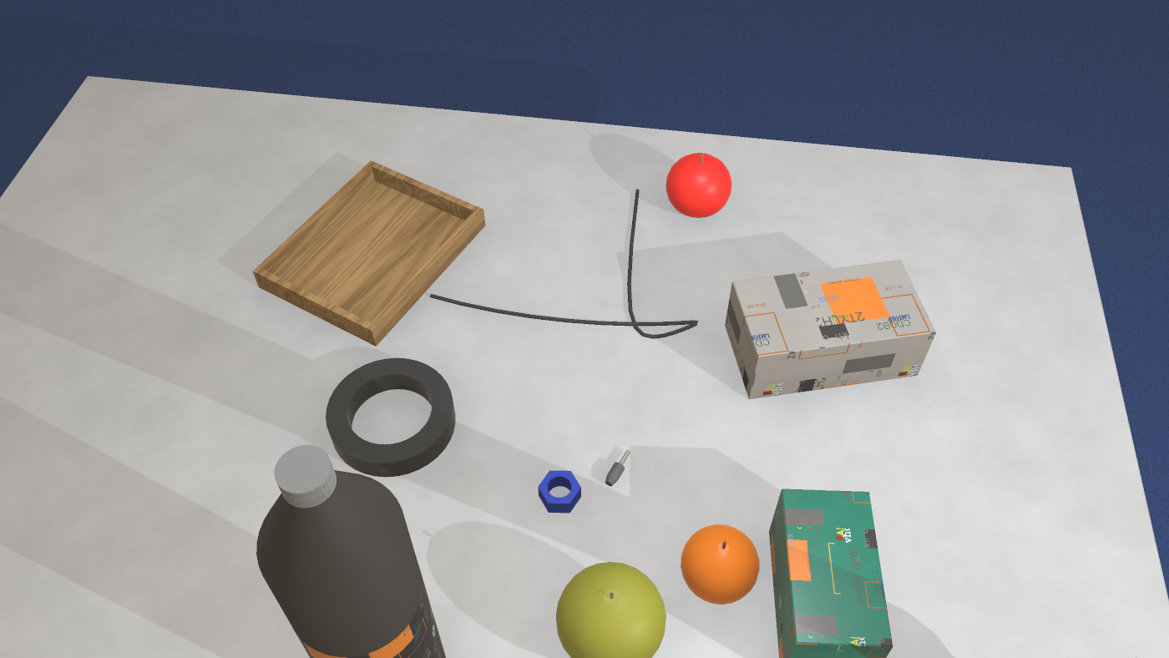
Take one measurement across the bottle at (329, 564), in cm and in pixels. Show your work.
Real size ~ 8.4 cm
Opposite edges: (267, 583), (410, 540)
Apparent size = sqrt((410 - 267)**2 + (583 - 540)**2) = 149 px
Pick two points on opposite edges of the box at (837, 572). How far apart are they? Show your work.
Real size ~ 8.5 cm
Opposite edges: (772, 578), (880, 569)
Apparent size = sqrt((880 - 772)**2 + (578 - 569)**2) = 108 px
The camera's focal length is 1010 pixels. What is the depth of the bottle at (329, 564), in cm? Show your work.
Depth = focal length * real size / apparent size = 1010 * 8.4 / 149 = 56.9 cm
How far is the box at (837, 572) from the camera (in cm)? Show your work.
Depth = focal length * real size / apparent size = 1010 * 8.5 / 108 = 79.5 cm
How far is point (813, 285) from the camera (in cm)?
94.5
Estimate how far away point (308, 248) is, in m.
1.064
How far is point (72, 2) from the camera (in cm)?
239.1
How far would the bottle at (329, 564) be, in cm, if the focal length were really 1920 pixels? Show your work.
Depth = focal length * real size / apparent size = 1920 * 8.4 / 149 = 108.2 cm
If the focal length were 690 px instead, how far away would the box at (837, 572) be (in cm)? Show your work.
Depth = focal length * real size / apparent size = 690 * 8.5 / 108 = 54.3 cm
